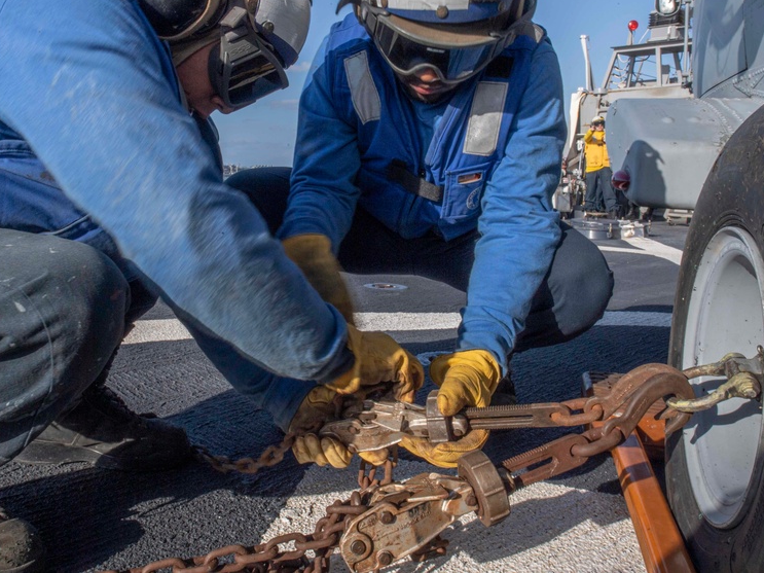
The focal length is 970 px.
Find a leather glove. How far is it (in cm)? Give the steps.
Pixel: (455, 397)
Edge pixels: (435, 465), (477, 349)
Size in the image = sqrt((477 - 435)**2 + (465 - 349)**2) = 123 px
Physical size ~ 16.6 cm
Distance from the camera = focal length * physical size / size in the image = 970 * 16.6 / 123 = 130.9 cm
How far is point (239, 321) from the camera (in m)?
1.041
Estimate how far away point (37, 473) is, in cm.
145.4
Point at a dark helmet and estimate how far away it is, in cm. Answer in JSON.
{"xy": [226, 2], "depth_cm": 123.4}
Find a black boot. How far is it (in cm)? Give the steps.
Pixel: (109, 436)
Edge pixels: (37, 436), (187, 440)
Size in the image = sqrt((187 - 37)**2 + (440 - 436)**2) = 150 px
Physical size ~ 22.9 cm
Distance from the camera = focal length * physical size / size in the image = 970 * 22.9 / 150 = 148.1 cm
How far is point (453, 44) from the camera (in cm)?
143.6
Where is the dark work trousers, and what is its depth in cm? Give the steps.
Pixel: (456, 260)
Edge pixels: (227, 180), (604, 307)
Size in the image = sqrt((604 - 227)**2 + (307 - 180)**2) = 398 px
Physical size ~ 70.6 cm
Distance from the camera = focal length * physical size / size in the image = 970 * 70.6 / 398 = 172.1 cm
